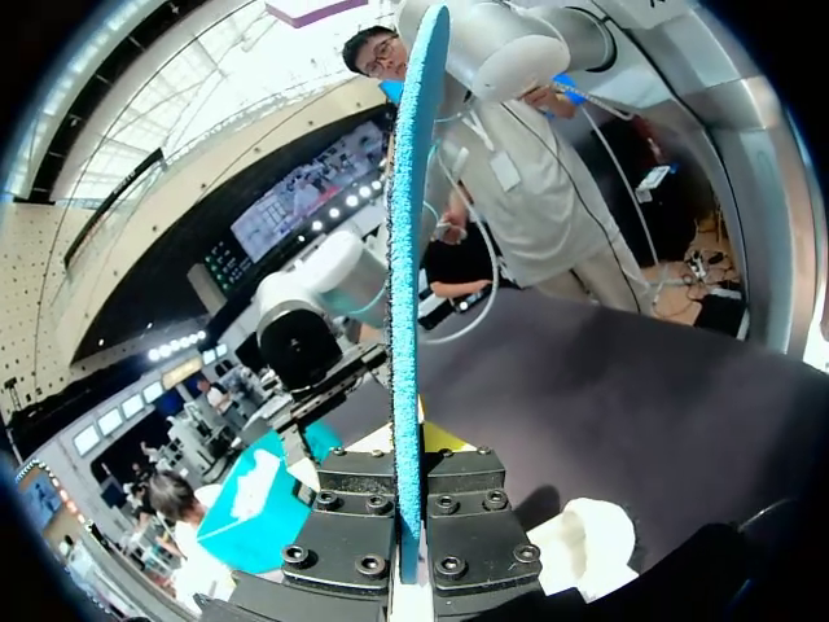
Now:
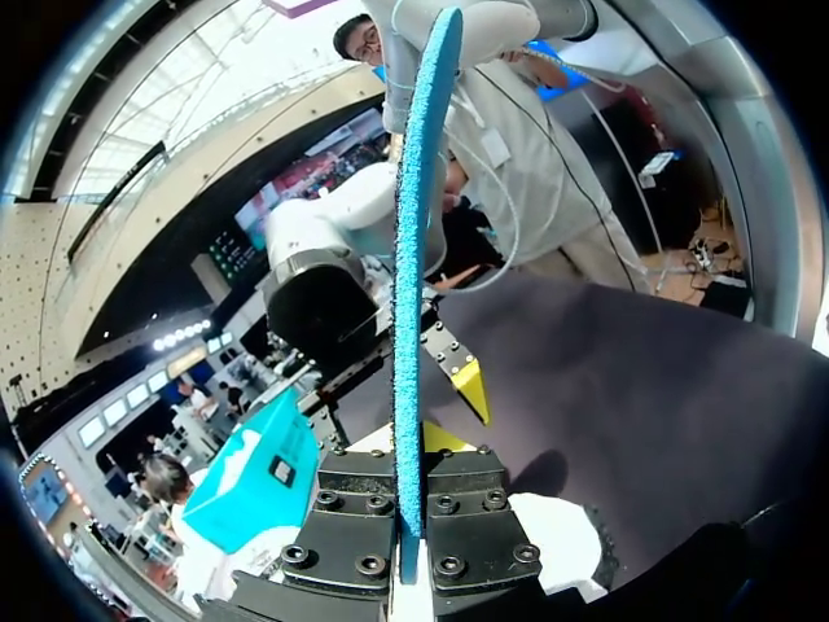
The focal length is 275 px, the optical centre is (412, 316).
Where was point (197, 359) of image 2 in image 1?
[192, 370]
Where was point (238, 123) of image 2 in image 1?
[236, 133]
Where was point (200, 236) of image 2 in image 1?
[196, 246]
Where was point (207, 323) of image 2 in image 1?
[203, 334]
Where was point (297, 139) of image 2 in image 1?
[294, 150]
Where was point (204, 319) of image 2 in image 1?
[199, 330]
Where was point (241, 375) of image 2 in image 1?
[237, 387]
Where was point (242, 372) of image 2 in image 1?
[238, 385]
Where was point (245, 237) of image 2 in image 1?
[241, 248]
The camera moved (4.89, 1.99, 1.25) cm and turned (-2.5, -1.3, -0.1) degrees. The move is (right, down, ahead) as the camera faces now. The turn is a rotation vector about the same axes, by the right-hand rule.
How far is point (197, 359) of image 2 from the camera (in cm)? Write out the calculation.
Same point in image 1: (192, 370)
Lens distortion: too large to triangulate
Estimated depth ≈ 484.8 cm
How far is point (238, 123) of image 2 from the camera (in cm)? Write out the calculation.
Same point in image 1: (236, 133)
Lens distortion: too large to triangulate
Estimated depth ≈ 394.8 cm
